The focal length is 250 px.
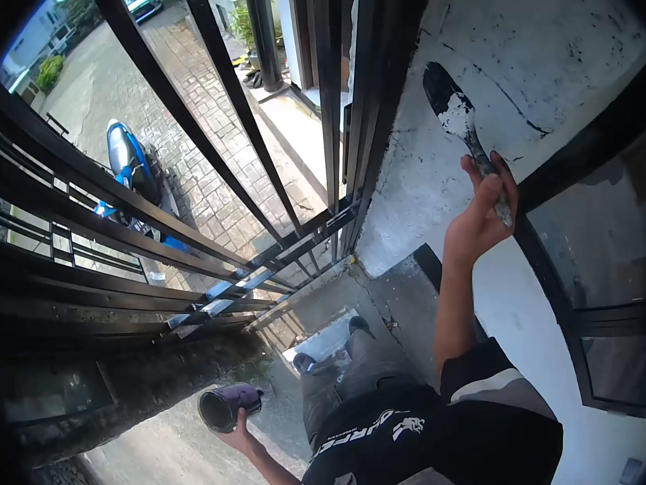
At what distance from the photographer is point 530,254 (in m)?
0.79

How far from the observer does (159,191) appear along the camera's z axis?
1.82 m

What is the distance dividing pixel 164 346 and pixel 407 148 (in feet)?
3.87

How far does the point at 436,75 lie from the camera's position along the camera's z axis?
8.34 inches

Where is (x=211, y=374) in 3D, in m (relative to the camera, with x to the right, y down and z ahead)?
(-0.599, 0.688, 1.080)

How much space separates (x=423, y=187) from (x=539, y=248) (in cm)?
69.5

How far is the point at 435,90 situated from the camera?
22.4 cm

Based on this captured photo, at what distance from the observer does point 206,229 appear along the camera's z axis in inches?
82.45

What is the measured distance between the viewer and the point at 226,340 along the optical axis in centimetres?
154.6

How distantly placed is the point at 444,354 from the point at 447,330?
55mm

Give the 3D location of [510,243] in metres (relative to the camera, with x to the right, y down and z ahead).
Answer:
(0.862, 0.000, 0.905)

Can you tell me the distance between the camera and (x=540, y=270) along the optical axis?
2.414 ft

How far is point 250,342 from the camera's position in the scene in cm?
194.2

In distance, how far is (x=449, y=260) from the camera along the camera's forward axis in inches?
10.13

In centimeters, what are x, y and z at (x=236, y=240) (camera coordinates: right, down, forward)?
(-74.5, -1.5, 205.4)
